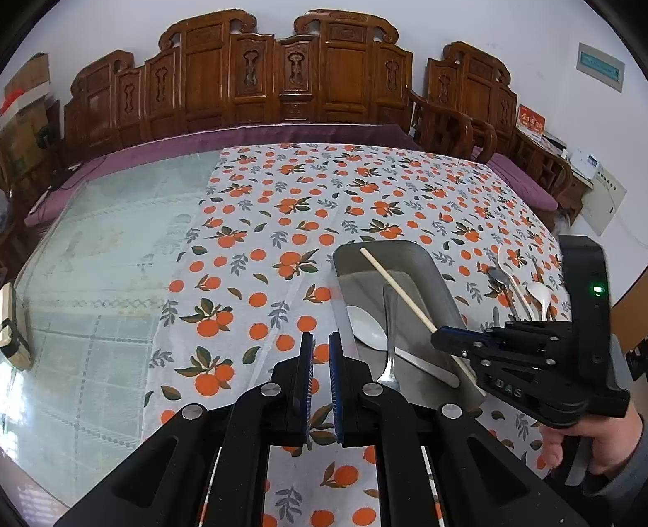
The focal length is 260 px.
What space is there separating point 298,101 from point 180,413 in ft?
4.335

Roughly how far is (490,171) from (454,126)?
23.4 centimetres

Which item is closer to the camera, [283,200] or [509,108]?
[283,200]

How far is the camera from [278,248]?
35.6cm

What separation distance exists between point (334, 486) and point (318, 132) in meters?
1.156

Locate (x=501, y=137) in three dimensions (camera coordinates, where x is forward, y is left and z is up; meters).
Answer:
(1.199, -1.140, 0.827)

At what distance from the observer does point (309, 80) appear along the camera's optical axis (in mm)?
1018

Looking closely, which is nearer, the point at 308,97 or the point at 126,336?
the point at 126,336

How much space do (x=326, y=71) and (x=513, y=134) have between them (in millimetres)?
1244

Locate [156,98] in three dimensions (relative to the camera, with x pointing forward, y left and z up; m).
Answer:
(0.913, 0.873, 0.884)

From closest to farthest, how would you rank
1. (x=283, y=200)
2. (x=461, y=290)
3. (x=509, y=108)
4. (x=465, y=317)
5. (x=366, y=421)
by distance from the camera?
(x=366, y=421) < (x=465, y=317) < (x=461, y=290) < (x=283, y=200) < (x=509, y=108)

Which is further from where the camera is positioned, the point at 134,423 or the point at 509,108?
the point at 509,108

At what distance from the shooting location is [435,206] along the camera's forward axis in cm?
47.1

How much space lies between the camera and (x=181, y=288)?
0.976 feet

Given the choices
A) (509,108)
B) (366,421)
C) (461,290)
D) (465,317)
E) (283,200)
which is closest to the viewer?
(366,421)

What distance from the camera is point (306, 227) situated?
391 mm

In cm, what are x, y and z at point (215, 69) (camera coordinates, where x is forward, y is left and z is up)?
(90.6, 53.2, 97.6)

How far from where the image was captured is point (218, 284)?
0.307 meters

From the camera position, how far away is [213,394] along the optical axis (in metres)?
0.214

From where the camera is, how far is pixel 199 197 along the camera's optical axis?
439 millimetres

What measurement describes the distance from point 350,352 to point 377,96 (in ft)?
4.239

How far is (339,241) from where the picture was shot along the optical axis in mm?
373

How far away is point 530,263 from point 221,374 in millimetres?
559
